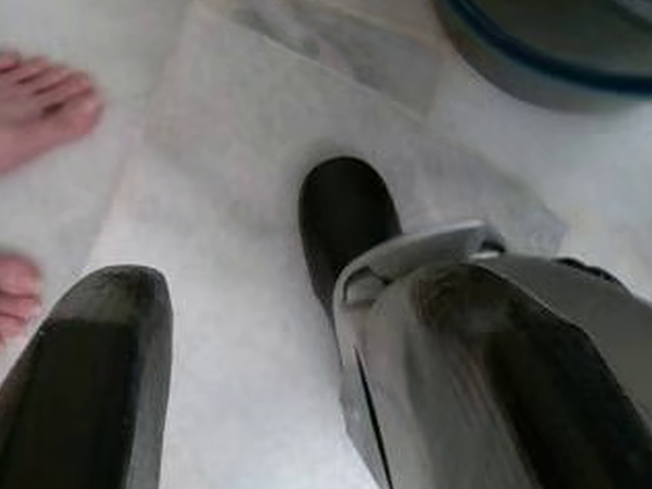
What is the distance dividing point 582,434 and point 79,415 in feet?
0.128

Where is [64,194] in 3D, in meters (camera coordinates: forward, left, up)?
(0.646, 0.208, 0.039)

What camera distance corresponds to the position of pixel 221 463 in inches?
25.22

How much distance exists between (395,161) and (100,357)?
23.19 inches

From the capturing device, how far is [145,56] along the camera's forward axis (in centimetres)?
64.8

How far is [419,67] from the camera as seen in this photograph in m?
0.651

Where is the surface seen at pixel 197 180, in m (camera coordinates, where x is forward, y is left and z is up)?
(0.648, 0.102, 0.050)

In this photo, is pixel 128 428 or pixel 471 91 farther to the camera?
pixel 471 91

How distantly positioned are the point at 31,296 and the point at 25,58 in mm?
190

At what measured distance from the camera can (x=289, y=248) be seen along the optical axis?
0.648 metres

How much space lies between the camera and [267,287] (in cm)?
64.7

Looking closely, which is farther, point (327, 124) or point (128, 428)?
point (327, 124)

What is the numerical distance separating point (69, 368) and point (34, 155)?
60.6 cm

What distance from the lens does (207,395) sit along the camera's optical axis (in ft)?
2.110

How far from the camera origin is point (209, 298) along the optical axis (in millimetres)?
646

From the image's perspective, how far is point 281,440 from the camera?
0.641 meters

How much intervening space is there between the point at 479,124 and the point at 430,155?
44mm

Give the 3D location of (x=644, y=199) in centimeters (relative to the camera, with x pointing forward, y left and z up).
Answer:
(65.3, -23.5, 3.4)

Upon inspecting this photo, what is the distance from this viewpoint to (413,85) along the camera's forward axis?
25.63 inches

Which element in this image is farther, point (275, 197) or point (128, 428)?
point (275, 197)

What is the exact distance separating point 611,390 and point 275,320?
22.77 inches
